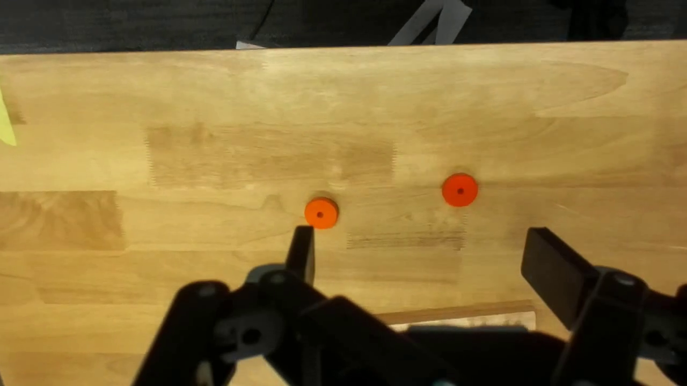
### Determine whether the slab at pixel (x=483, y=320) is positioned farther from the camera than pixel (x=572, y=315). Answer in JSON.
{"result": true}

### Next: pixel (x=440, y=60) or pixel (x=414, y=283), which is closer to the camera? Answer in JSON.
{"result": "pixel (x=440, y=60)"}

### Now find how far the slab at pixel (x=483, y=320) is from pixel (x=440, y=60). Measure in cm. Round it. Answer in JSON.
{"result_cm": 30}

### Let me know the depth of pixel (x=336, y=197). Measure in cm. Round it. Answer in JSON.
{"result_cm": 44}

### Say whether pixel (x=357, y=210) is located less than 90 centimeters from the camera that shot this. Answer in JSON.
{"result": true}

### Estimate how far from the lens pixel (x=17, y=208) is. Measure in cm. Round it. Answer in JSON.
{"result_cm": 46}

